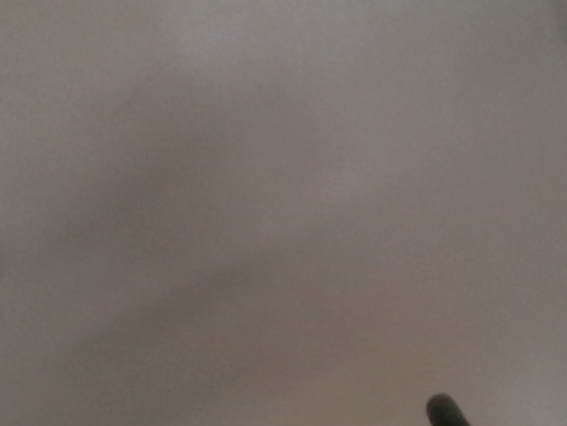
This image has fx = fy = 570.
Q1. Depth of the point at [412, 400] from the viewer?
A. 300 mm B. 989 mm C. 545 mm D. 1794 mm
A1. C

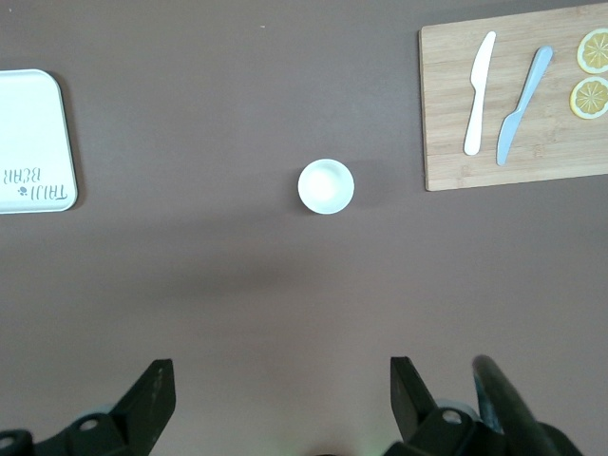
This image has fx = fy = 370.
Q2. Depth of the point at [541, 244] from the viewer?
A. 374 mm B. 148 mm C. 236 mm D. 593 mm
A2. D

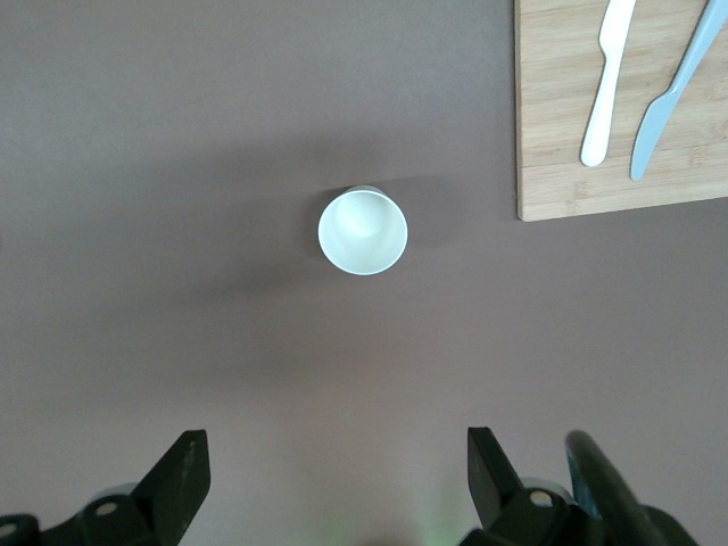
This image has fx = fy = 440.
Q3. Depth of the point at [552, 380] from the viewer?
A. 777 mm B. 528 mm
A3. B

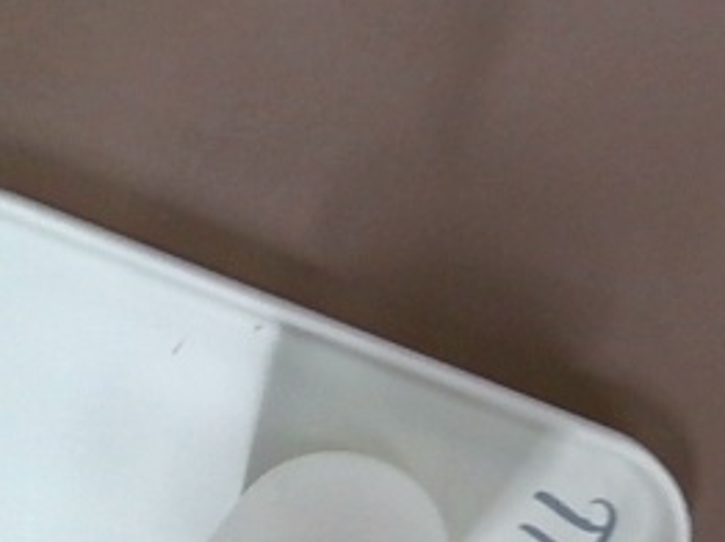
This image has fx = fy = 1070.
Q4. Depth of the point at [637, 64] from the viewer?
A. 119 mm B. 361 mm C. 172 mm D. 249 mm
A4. D

